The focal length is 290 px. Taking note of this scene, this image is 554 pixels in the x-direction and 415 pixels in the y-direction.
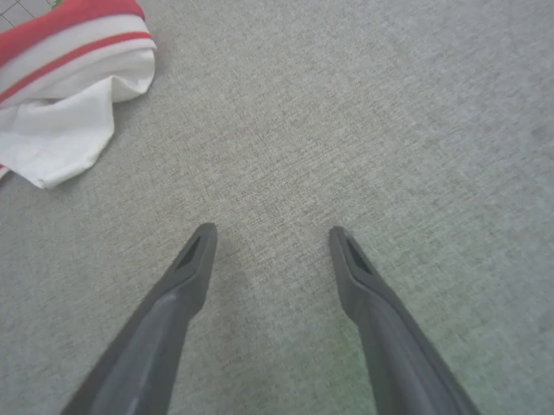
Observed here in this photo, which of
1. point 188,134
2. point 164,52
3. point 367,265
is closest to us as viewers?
point 367,265

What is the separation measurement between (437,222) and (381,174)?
2.6cm

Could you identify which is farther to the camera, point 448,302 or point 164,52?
point 164,52

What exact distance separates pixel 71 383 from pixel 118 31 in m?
0.159

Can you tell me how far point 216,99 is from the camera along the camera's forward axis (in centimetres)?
13.9

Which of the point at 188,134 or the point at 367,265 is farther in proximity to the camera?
the point at 188,134

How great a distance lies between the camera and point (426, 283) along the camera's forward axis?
0.313 feet

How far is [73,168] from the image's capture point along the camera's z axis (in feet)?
0.435

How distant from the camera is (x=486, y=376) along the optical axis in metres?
0.086

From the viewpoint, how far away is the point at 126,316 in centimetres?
10.7

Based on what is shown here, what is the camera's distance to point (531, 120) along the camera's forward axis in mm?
109

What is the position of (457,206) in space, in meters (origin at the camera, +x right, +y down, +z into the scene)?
(0.063, -0.001, 0.103)

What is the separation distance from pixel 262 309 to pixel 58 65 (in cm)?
14.7

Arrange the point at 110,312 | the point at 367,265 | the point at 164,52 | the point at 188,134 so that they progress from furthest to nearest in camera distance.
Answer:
the point at 164,52 > the point at 188,134 > the point at 110,312 > the point at 367,265

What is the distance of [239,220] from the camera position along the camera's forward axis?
113 millimetres

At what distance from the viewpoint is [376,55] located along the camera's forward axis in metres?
0.132

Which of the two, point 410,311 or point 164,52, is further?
point 164,52

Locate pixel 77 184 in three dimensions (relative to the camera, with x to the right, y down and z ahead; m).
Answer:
(-0.098, -0.011, 0.134)

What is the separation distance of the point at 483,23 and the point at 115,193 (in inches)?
7.31

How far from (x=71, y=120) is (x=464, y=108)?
7.03 inches

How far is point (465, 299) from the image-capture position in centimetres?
9.2

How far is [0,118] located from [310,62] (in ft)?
0.518

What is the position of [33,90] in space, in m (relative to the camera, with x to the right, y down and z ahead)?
(-0.119, -0.058, 0.129)
